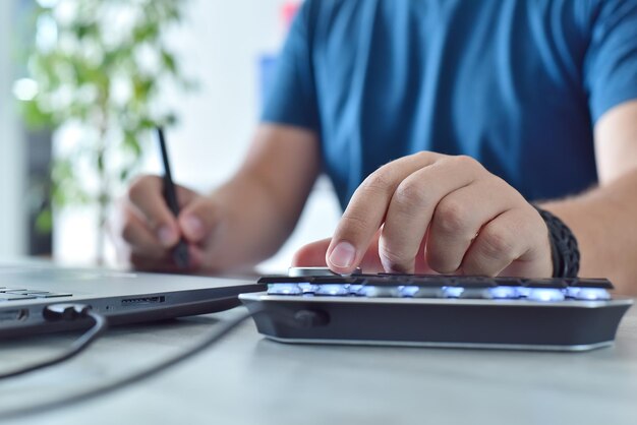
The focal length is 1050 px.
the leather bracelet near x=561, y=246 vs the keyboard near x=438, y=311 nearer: keyboard
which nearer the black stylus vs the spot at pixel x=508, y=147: black stylus
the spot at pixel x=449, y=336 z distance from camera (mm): 393
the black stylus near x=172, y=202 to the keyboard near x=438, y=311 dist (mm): 419
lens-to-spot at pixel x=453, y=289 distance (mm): 390
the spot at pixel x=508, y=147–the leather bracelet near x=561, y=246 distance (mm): 384
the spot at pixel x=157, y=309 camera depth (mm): 435
